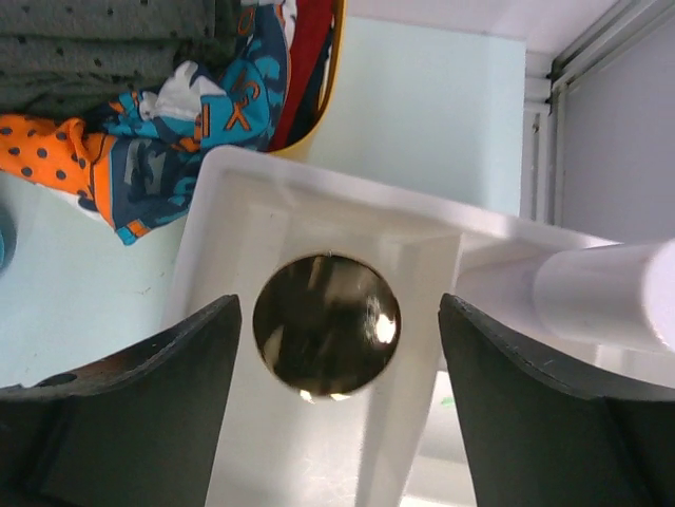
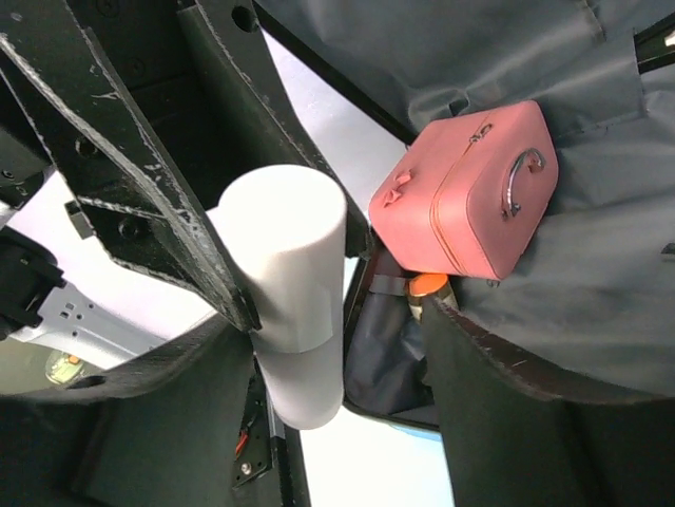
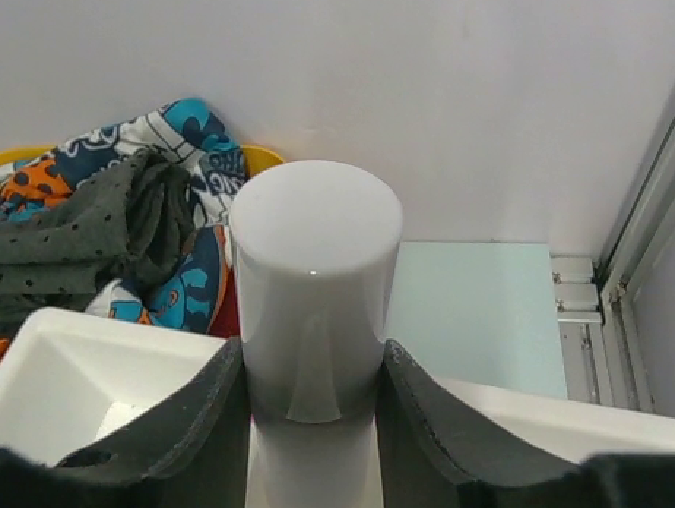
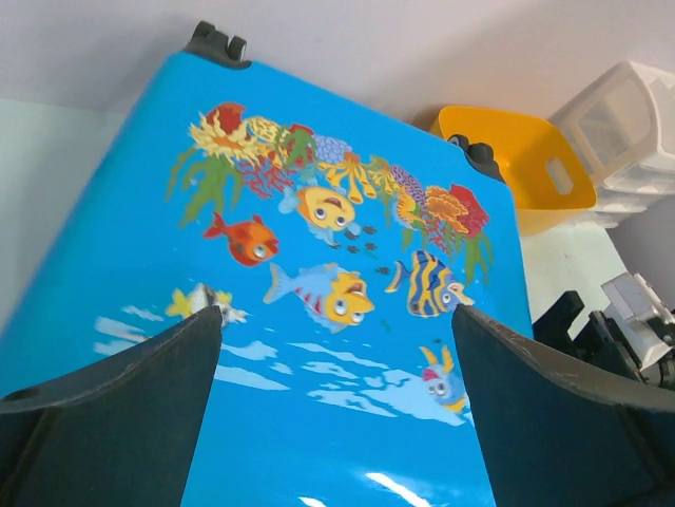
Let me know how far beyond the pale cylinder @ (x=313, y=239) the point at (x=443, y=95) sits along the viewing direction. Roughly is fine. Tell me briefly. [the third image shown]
317 mm, approximately.
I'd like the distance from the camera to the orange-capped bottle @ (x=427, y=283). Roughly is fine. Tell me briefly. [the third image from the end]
Approximately 498 mm.
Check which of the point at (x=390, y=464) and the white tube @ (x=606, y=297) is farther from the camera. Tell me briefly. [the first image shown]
The point at (x=390, y=464), by depth.
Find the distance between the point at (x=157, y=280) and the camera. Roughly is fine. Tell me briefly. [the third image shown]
The depth is 373 mm.
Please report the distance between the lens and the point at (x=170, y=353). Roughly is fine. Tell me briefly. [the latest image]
It's about 102 mm away.
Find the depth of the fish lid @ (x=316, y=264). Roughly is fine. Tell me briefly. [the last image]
Estimated at 296 mm.
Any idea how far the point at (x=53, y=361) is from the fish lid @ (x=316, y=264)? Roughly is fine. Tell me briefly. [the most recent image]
Estimated: 164 mm.
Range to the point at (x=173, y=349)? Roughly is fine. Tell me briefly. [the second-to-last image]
Around 189 mm.
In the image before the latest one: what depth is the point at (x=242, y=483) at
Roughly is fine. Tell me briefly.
The camera is 114 mm from the point at (x=242, y=483).
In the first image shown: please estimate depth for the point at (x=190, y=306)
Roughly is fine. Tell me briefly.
I'd say 145 mm.
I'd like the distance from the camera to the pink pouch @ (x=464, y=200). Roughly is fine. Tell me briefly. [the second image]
Somewhere near 393 mm.
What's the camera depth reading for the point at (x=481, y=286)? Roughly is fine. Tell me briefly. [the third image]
Looks like 499 mm.
